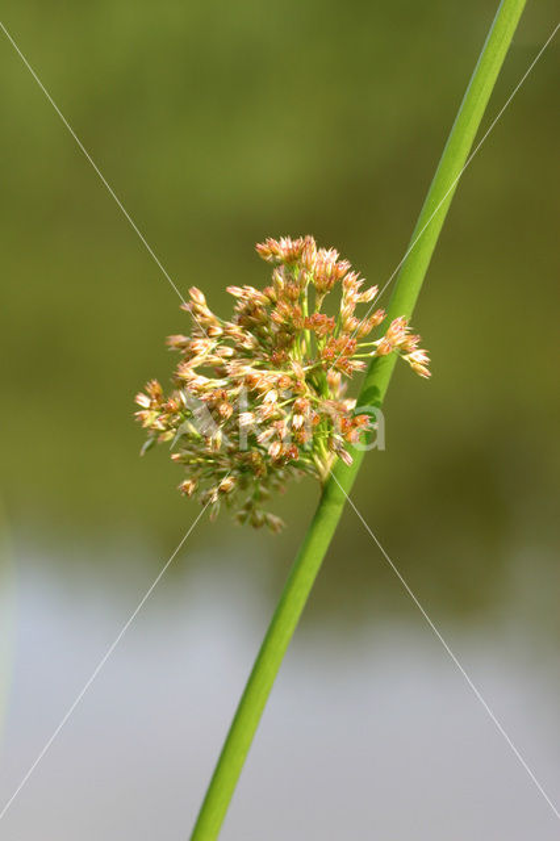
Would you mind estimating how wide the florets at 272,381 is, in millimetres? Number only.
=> 26
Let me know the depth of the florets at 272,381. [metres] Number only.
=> 0.124
